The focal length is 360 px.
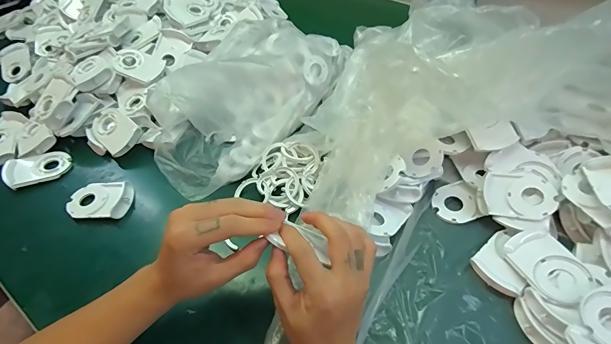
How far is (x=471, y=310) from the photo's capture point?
0.385m

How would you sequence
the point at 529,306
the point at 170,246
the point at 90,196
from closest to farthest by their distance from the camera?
the point at 170,246, the point at 529,306, the point at 90,196

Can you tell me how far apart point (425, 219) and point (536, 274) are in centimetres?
13.0

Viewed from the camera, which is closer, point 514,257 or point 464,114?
point 514,257

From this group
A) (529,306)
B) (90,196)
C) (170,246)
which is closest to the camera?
(170,246)

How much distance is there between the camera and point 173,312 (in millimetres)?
399

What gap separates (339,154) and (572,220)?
29.1cm

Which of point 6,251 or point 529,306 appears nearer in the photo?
point 529,306

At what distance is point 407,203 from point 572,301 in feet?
0.618

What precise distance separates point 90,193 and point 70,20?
0.470m

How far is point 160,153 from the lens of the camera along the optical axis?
1.713 feet

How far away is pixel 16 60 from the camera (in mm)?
726

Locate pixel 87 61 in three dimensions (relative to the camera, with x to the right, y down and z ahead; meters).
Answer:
(-0.378, -0.193, 0.630)

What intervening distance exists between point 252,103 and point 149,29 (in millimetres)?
291

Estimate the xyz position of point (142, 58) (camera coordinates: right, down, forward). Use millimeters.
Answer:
(-276, -192, 615)

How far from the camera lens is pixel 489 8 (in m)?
0.471

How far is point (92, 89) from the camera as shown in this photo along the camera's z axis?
597mm

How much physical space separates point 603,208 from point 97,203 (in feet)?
2.010

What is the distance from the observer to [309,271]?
29.5cm

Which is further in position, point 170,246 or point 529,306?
point 529,306

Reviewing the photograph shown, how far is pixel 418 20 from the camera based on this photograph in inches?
20.91

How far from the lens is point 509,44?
400mm

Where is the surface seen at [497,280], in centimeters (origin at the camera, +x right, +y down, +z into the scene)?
(20.9, 11.8, 39.4)
